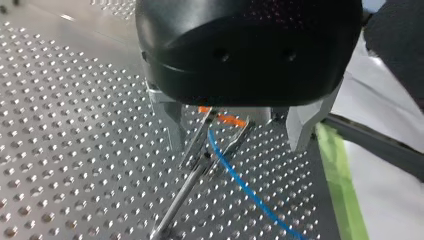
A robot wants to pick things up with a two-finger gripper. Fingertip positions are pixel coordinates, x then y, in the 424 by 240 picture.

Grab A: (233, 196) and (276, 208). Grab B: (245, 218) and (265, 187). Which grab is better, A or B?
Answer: B

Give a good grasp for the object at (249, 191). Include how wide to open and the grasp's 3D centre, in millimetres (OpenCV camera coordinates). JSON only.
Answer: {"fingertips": [[253, 215], [263, 200]], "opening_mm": 30, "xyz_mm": [51, 94, 364]}

